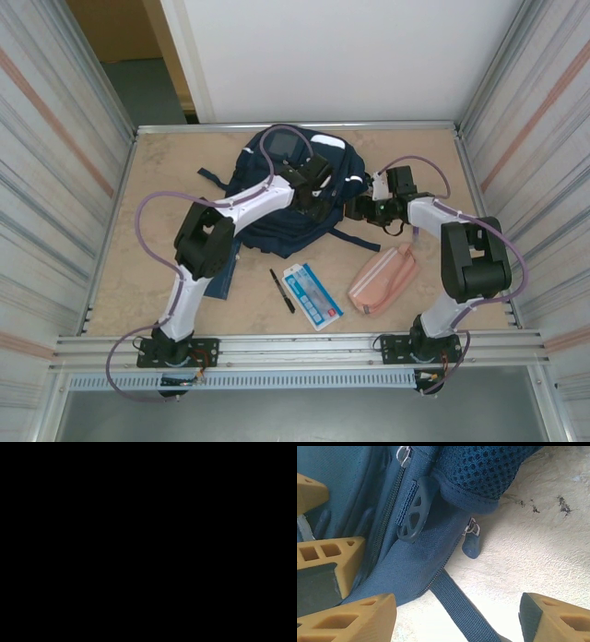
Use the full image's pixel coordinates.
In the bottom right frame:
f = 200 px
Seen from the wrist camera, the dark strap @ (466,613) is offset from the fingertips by 0.6 cm right.
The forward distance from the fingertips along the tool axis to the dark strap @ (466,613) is 4.2 cm.
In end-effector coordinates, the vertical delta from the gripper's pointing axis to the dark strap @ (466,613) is 5.7 cm down.
